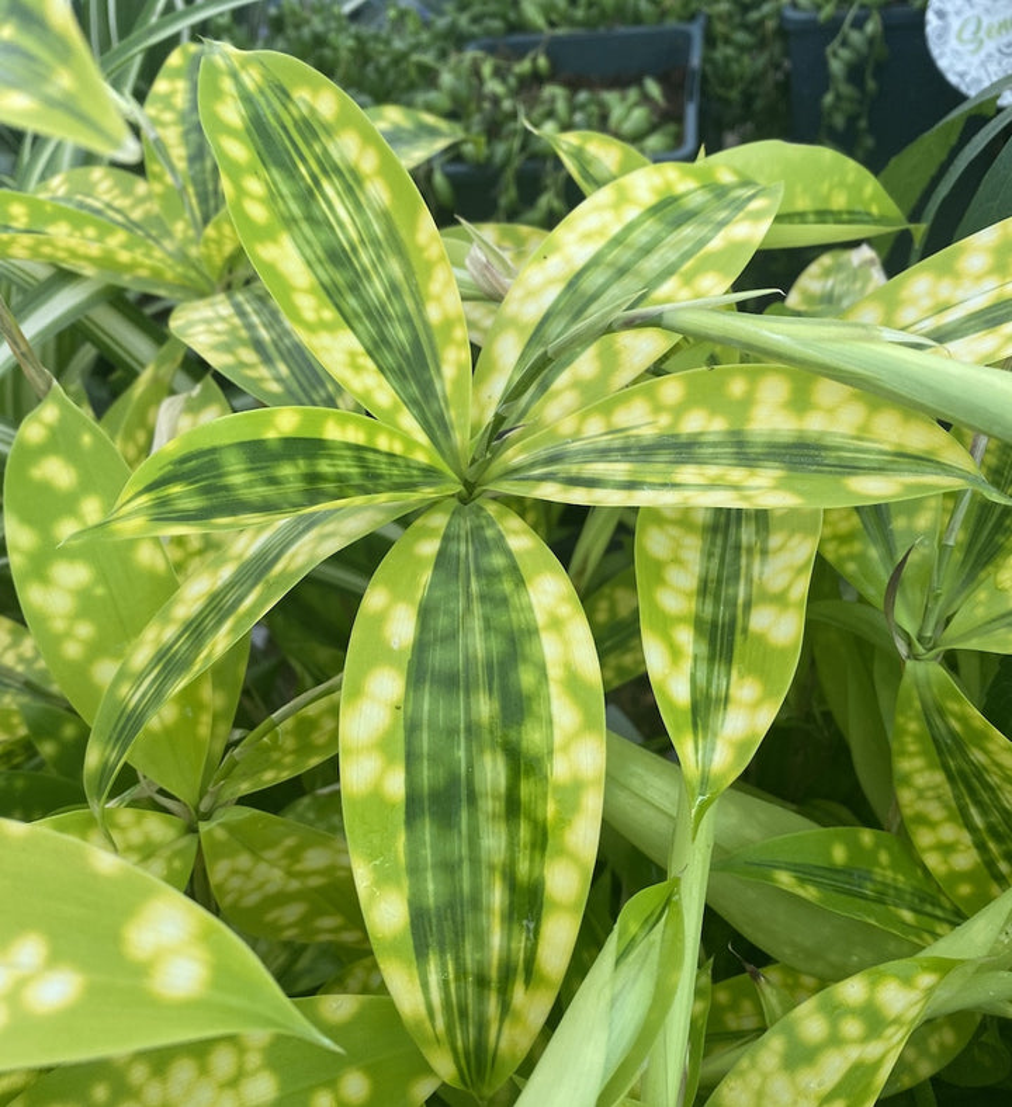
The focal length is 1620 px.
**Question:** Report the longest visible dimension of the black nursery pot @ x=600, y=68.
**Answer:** 11.0 cm

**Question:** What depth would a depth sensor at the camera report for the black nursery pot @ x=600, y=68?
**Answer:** 60.6 cm

